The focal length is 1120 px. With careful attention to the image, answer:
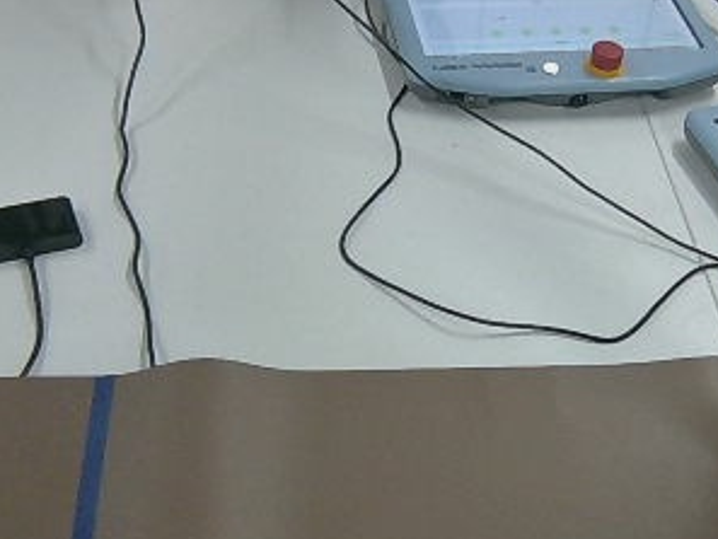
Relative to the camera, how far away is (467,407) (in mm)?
597

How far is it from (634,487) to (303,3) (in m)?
0.668

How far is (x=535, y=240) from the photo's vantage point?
85.5cm

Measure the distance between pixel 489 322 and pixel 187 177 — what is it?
268 mm

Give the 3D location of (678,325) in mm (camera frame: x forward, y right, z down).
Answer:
(794, 231, 40)

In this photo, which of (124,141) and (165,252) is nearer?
(165,252)

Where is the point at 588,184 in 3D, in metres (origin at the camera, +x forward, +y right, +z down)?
(0.907, 0.188, -0.070)

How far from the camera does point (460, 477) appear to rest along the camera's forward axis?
565 millimetres

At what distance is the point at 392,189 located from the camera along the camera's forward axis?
0.895 meters

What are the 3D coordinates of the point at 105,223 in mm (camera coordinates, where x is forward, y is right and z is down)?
(855, -183, -33)

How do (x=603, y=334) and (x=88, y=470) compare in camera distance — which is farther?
(x=603, y=334)

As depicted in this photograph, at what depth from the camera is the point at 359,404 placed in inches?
23.51

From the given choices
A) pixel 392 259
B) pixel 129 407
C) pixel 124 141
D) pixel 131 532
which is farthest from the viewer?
pixel 124 141

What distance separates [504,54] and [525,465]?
51.2 cm

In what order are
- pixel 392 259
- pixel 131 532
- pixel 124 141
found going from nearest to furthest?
pixel 131 532 < pixel 392 259 < pixel 124 141

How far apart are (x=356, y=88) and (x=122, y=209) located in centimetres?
24.1

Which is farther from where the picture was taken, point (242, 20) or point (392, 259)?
point (242, 20)

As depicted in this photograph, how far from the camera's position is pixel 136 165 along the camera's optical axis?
905 mm

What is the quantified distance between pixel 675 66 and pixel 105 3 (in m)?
0.522

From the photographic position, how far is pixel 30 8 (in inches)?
41.59

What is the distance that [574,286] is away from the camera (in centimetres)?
82.1

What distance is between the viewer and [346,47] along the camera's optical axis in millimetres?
1037

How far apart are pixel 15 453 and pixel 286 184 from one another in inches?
14.74
